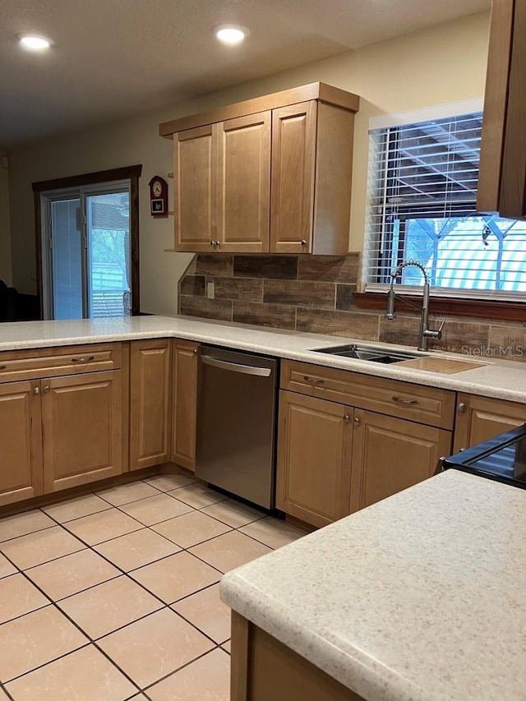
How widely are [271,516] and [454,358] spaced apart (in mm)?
1235

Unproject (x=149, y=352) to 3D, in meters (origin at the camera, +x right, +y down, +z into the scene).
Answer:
(-0.66, 0.01, 3.38)

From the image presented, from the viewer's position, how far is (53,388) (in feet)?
9.79

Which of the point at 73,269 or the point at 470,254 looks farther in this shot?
the point at 73,269

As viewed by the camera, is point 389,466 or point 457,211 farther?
point 457,211

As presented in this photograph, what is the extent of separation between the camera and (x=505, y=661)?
623 mm

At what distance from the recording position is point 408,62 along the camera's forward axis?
9.91ft

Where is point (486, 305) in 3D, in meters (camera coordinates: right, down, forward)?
(1.06, -0.21, 2.77)

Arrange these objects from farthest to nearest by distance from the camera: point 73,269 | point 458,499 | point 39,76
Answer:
point 73,269, point 39,76, point 458,499

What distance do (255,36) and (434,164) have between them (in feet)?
3.78

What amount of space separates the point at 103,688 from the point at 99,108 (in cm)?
415

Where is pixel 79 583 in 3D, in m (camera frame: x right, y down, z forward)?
(-0.75, 0.95, 2.39)

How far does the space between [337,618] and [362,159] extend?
2954 mm

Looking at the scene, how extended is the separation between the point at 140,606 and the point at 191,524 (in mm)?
728

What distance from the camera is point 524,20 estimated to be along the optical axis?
451 mm

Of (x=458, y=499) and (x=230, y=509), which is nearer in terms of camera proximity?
(x=458, y=499)

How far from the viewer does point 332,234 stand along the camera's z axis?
3.24 metres

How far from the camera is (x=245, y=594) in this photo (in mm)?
754

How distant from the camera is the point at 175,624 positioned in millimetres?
2143

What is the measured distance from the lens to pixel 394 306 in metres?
3.08

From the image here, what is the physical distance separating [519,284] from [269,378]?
1259 millimetres

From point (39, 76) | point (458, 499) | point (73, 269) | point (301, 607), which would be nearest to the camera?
point (301, 607)

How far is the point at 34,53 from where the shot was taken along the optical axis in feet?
11.3
